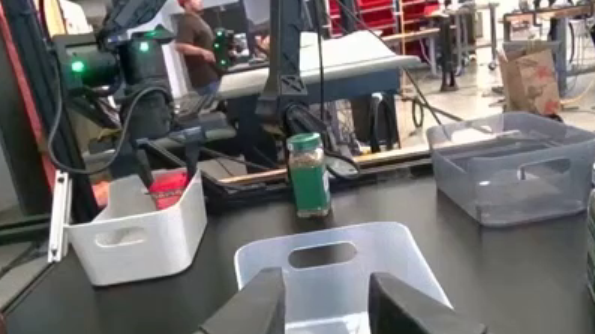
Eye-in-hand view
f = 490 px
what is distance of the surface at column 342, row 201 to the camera 698 millimeters
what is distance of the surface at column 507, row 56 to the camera 3395 millimeters
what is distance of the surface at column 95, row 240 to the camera 532 millimeters
